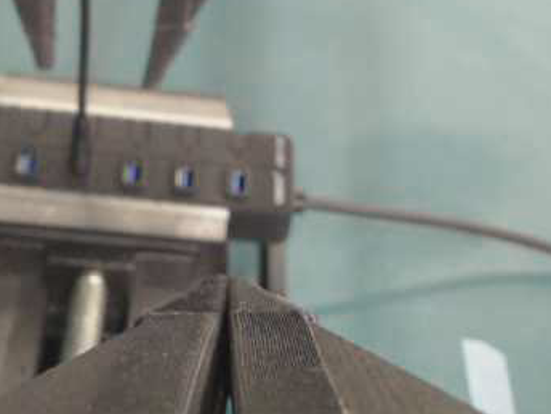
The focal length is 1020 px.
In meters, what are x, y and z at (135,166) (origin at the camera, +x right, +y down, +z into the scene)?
(-0.055, -0.016, 0.398)

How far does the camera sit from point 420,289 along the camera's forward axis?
44.5cm

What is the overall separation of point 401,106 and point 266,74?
0.230 feet

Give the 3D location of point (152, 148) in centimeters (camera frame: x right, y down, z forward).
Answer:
(-4.9, -2.3, 40.5)

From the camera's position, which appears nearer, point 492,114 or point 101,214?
point 101,214

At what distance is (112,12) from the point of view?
1.748ft

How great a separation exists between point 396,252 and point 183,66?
147 mm

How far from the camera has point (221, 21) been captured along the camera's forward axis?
542 mm

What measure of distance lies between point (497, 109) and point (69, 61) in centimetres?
21.8

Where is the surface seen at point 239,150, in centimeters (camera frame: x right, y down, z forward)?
(-1.5, -2.3, 41.3)

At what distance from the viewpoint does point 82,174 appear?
0.390m

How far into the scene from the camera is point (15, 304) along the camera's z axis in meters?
0.383

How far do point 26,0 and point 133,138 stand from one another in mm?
111

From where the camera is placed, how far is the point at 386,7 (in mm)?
572

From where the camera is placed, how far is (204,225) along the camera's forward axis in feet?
1.268

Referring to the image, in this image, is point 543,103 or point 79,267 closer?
point 79,267

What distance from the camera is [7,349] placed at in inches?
14.60

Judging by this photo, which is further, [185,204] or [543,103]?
[543,103]

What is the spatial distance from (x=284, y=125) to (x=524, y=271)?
0.437ft

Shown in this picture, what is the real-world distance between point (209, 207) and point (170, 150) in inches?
1.24

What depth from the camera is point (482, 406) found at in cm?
41.2
